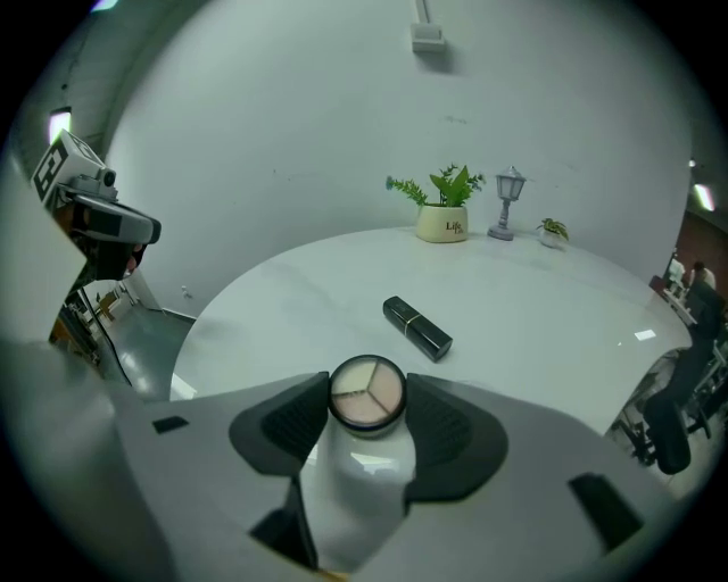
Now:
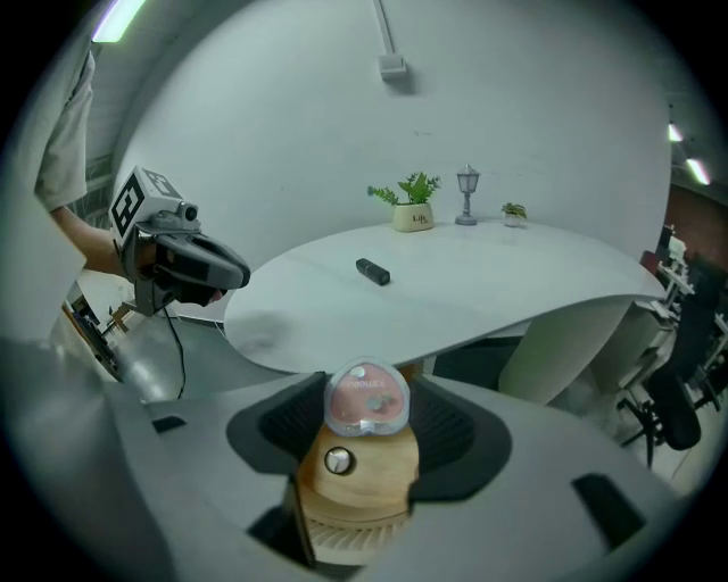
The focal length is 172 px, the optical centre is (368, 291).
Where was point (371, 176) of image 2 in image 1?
[394, 167]
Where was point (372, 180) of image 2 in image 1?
[394, 170]
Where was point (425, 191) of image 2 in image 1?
[464, 192]
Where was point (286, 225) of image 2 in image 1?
[279, 219]
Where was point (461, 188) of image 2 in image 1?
[501, 193]
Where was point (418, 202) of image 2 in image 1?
[452, 205]
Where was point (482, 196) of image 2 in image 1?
[518, 205]
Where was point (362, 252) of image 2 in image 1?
[383, 272]
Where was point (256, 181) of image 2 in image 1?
[247, 164]
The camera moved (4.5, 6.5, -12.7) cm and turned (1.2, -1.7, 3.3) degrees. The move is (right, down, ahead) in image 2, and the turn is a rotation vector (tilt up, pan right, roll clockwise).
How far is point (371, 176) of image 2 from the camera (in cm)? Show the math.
Match in image 1: (394, 167)
Lens distortion: too large to triangulate
Estimated depth ≈ 57.8 cm
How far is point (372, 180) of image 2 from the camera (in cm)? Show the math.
Match in image 1: (394, 170)
Lens distortion: too large to triangulate
Estimated depth ≈ 58.5 cm
